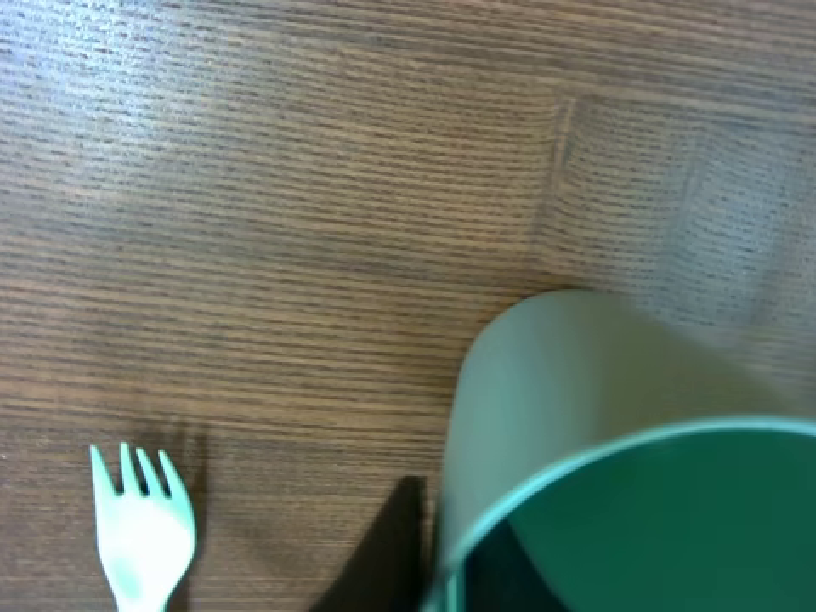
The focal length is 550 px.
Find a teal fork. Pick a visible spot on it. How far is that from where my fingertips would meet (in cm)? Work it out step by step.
Where the fingertips would meet: pixel (441, 502), depth ≈ 9.5 cm
Teal fork: pixel (145, 521), depth ≈ 14.8 cm
Forward = object depth − fingertip depth = 14.8 − 9.5 = 5.3 cm
Right of the fingertips ≈ -8.1 cm
Down from the fingertips ≈ 2.4 cm
Straight-line distance = √(forward² + right² + down²) = √(5.3² + (-8.1)² + 2.4²) = 10.0 cm
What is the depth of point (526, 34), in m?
0.124
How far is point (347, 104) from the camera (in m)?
0.124
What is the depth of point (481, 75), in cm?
12.6
